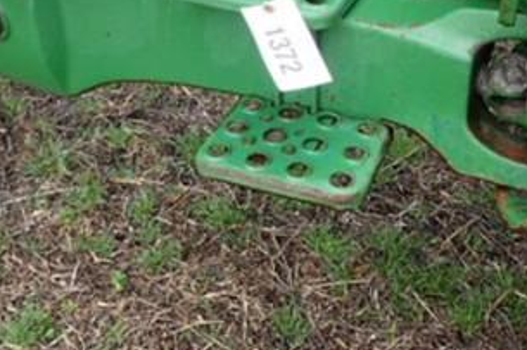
Q1. dist pixel column 82, row 185 to the white paper tag located at column 287, row 45?
A1. It's about 0.96m.

Q2. dist pixel column 184, row 278 to pixel column 489, row 76?
A2. It's about 0.80m.

Q3. Which has the larger depth value, the white paper tag located at column 287, row 45 or pixel column 405, row 193?
A3. Looks like pixel column 405, row 193.

